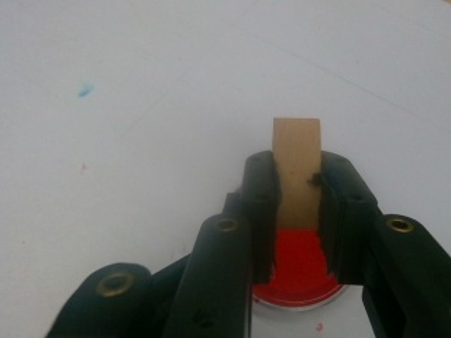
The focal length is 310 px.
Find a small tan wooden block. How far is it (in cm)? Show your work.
Location: (296, 131)
Endpoints: (296, 119), (296, 227)
Apparent size = 227 - 119 = 108 px
Actual size: about 3.4 cm
Distance = focal length * actual size / apparent size = 310 * 3.4 / 108 = 9.8 cm
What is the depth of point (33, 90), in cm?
21.0
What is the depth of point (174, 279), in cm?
6.7
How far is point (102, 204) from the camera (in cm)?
18.0
